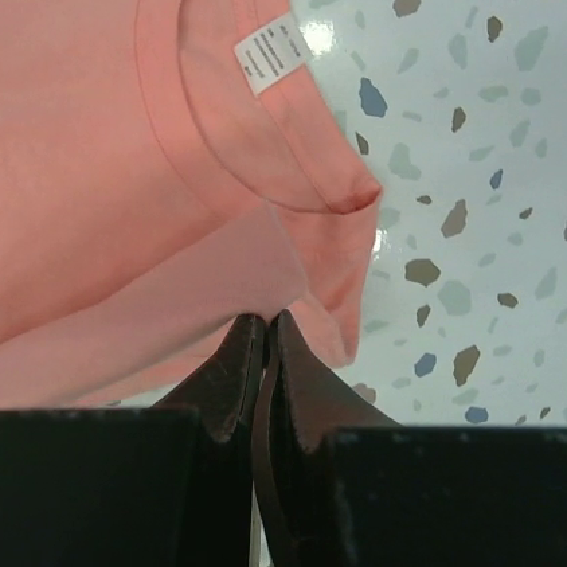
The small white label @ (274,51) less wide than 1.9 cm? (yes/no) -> No
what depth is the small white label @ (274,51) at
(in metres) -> Approximately 0.261 m
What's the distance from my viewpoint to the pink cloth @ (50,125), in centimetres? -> Approximately 25.6 cm
